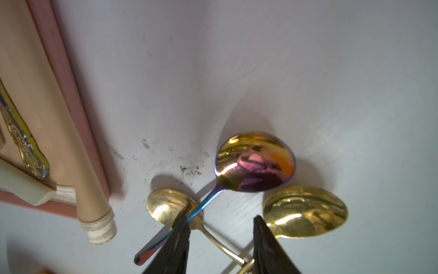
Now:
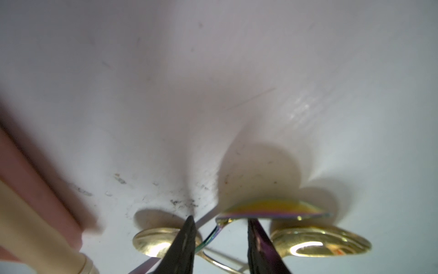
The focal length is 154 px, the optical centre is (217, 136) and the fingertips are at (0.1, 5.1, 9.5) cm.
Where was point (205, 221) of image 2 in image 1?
[206, 192]
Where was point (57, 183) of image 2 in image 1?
[102, 146]
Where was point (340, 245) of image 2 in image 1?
[321, 213]
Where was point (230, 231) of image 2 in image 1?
[226, 203]
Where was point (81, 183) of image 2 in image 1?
[117, 147]
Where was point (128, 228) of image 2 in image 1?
[144, 195]
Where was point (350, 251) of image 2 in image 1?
[330, 222]
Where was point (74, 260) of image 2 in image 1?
[103, 205]
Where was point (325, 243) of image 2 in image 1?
[308, 214]
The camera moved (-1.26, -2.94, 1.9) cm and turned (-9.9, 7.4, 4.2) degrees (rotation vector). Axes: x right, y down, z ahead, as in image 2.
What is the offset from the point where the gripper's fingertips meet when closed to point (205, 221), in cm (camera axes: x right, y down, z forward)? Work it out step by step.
In image 1: (206, 192)
Lens distortion: small
Corrected for the turn = (206, 192) rotated by (9.9, -7.4, -4.2) degrees = (190, 165)
Shift in y = 165 - 221 = -56 px
Pixels from centre = 165 - 136 = 29 px
Depth = (focal length × move down - pixels from centre × move ahead) / shift = (154 × (-2.94) - 29 × 1.9) / (-56) = (-452.76 - 55.1) / (-56) = -507.86 / (-56) = 9.1 cm
Right of the camera ≈ -0.7 cm
Down from the camera ≈ 4.7 cm
From the fingertips = (right, down, depth) - fingertips = (-0.7, 4.7, 9.1) - (0.1, 5.1, 9.5) = (-0.8, -0.4, -0.4) cm
Is that point where the fingertips would close? yes
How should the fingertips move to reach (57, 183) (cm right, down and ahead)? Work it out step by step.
In image 1: (102, 146)
Lens distortion: small
Corrected for the turn = (102, 146) rotated by (9.9, -7.4, -4.2) degrees = (68, 129)
Shift in y = 129 - 183 = -54 px
Pixels from centre = 129 - 136 = -7 px
Depth = (focal length × move down - pixels from centre × move ahead) / shift = (154 × (-2.94) - (-7) × 1.9) / (-54) = (-452.76 - (-13.3)) / (-54) = -439.46 / (-54) = 8.1 cm
Right of the camera = (x - centre x) × depth / focal length = (57 - 217) × 8.1 / 154 = -8.4 cm
Down from the camera = (y - centre y) × depth / focal length = (183 - 136) × 8.1 / 154 = 2.5 cm
From the fingertips = (right, down, depth) - fingertips = (-8.4, 2.5, 8.1) - (0.1, 5.1, 9.5) = (-8.5, -2.6, -1.4) cm
Is that point where the fingertips would close? no
